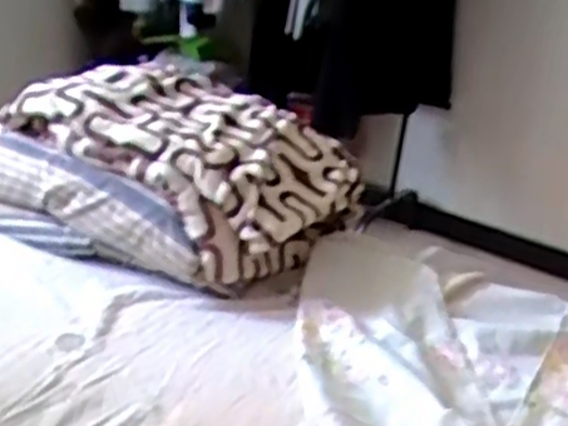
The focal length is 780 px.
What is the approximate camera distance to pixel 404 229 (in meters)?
2.426

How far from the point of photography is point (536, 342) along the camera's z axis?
4.105ft

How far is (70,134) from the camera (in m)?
1.404

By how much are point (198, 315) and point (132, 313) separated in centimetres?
11.1

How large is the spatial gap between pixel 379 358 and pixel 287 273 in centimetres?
29.3

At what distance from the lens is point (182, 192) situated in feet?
4.233

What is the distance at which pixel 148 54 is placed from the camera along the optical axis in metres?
2.691

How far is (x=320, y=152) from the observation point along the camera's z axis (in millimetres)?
1463

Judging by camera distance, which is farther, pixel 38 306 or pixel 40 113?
pixel 40 113

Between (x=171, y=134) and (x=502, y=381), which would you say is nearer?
(x=502, y=381)

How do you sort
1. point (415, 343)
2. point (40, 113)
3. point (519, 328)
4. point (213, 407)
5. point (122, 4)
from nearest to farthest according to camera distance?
1. point (213, 407)
2. point (415, 343)
3. point (519, 328)
4. point (40, 113)
5. point (122, 4)

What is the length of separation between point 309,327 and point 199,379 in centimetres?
21.3

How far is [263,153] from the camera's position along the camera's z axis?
138.7 cm

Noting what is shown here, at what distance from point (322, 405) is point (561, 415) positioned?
0.338 metres

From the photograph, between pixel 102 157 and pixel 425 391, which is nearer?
pixel 425 391

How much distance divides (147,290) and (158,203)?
146mm

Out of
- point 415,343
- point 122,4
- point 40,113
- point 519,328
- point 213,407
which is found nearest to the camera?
point 213,407

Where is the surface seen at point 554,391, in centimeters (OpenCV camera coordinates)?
(39.0, 25.8, 112.9)

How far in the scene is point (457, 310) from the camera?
133.7 cm

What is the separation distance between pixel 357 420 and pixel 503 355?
1.074ft

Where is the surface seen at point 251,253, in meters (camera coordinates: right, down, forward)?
(-0.054, 0.068, 1.301)

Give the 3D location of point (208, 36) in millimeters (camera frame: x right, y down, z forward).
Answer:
(-240, -561, 2493)

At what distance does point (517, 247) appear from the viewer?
2283 mm
